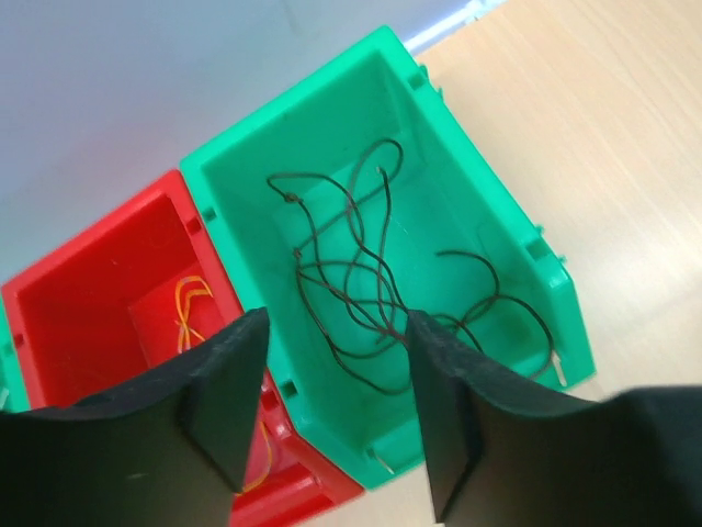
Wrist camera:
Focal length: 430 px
The estimated depth of the point at (528, 340) from the camera is two hundred twelve millimetres.
The point at (260, 43) appears at a camera distance of two hundred twenty-nine millimetres.
The point at (665, 278) appears at a camera distance of two hundred seventeen millimetres.
Between the point at (681, 242) and the point at (169, 357), the one lying at greater depth is the point at (169, 357).
The range from the camera to the point at (340, 155) is two hundred fifty-one millimetres.
The real-world distance between the point at (665, 278) and the point at (340, 155) is approximately one hundred eighty-four millimetres.
distance from the point at (681, 242) to the point at (528, 340) is roughly ninety-five millimetres
